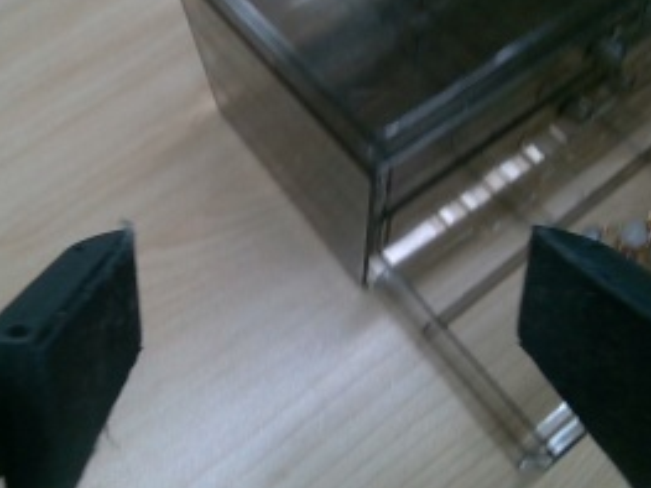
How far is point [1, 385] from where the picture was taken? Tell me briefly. Roughly 62 mm.
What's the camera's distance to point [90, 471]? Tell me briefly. It's roughly 227 mm from the lens.
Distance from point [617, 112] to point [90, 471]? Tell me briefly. The distance is about 311 mm.
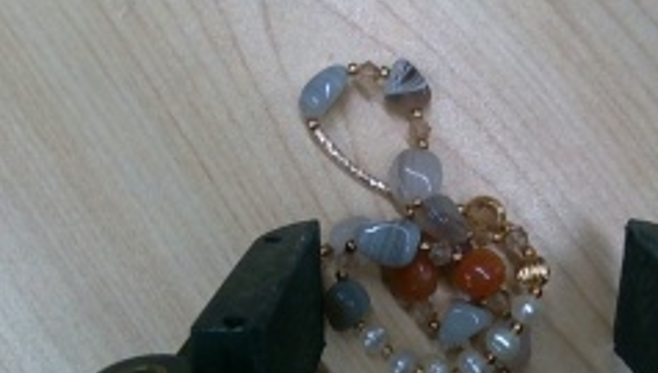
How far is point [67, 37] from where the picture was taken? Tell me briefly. Roughly 126 mm.
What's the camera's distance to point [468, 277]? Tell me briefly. It's roughly 106 mm from the lens.
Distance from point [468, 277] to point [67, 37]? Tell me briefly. The distance is about 89 mm.
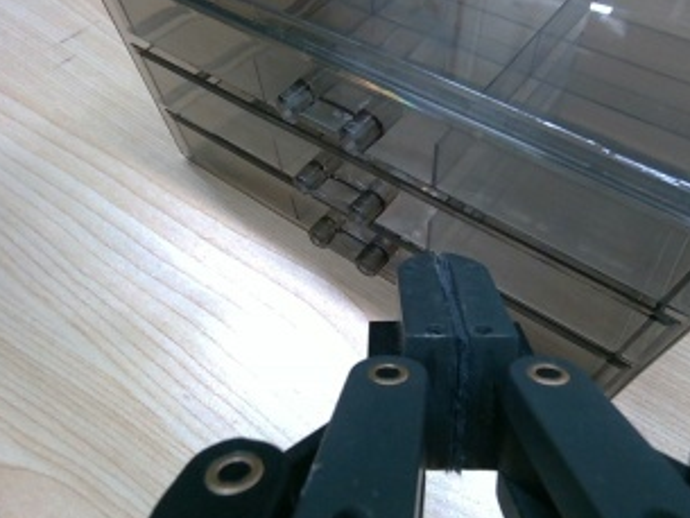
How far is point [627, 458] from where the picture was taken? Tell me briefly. Roughly 49 mm.
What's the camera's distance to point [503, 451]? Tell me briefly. It's roughly 69 mm from the lens.
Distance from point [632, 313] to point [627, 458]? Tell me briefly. The distance is about 94 mm.
